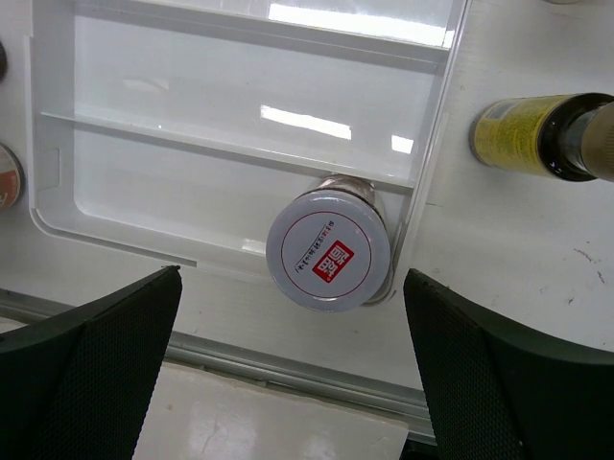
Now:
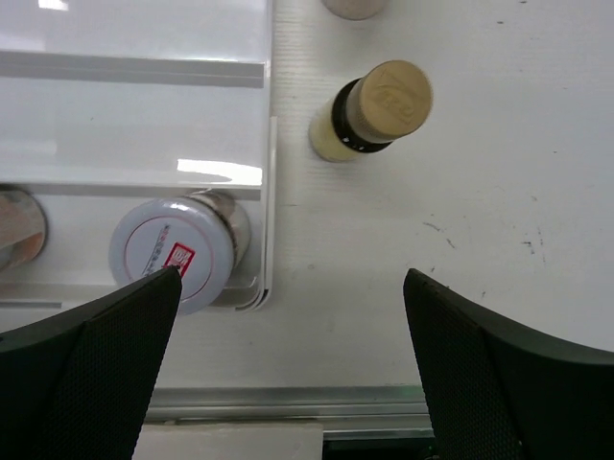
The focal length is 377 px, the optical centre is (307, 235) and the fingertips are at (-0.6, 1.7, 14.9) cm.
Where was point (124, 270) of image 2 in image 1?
[279, 258]
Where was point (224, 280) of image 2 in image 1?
[378, 285]
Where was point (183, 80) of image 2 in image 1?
[350, 55]
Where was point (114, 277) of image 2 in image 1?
[267, 262]
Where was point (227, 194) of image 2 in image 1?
[369, 182]
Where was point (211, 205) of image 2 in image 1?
[369, 202]
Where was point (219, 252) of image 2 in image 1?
[379, 257]
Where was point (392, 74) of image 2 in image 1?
out of view
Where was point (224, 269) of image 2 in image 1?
[379, 275]
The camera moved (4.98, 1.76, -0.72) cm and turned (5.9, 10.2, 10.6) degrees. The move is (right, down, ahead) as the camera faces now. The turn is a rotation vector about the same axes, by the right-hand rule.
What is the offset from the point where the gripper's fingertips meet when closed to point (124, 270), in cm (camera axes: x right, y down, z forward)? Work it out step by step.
Same point in image 1: (279, 258)
Lens distortion: small
Corrected for the turn = (279, 258) rotated by (-5.9, -10.2, -10.6) degrees = (218, 310)
Shift in x = 218 − 124 = 94 px
Pixels from centre = 218 − 307 = -89 px
Depth = (focal length × move right − pixels from centre × move ahead) / shift = (377 × 4.98 − (-89) × (-0.72)) / 94 = (1877.46 − 64.08) / 94 = 1813.38 / 94 = 19.3 cm
Right of the camera = (x − centre x) × depth / focal length = (124 − 307) × 19.3 / 377 = -9.4 cm
Down from the camera = (y − centre y) × depth / focal length = (270 − 235) × 19.3 / 377 = 1.8 cm
From the fingertips = (right, down, depth) − fingertips = (-9.4, 1.8, 19.3) − (-0.6, 1.7, 14.9) = (-8.8, 0.1, 4.4) cm
Between the fingers? no
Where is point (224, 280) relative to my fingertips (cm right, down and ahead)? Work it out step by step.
Same point in image 1: (378, 285)
Lens distortion: small
Corrected for the turn = (378, 285) rotated by (-5.9, -10.2, -10.6) degrees = (323, 316)
Shift in x = 323 − 224 = 99 px
Pixels from centre = 323 − 307 = 16 px
Depth = (focal length × move right − pixels from centre × move ahead) / shift = (377 × 4.98 − 16 × (-0.72)) / 99 = (1877.46 − (-11.52)) / 99 = 1888.98 / 99 = 19.1 cm
Right of the camera = (x − centre x) × depth / focal length = (224 − 307) × 19.1 / 377 = -4.2 cm
Down from the camera = (y − centre y) × depth / focal length = (280 − 235) × 19.1 / 377 = 2.3 cm
From the fingertips = (right, down, depth) − fingertips = (-4.2, 2.3, 19.1) − (-0.6, 1.7, 14.9) = (-3.6, 0.6, 4.2) cm
Between the fingers? no
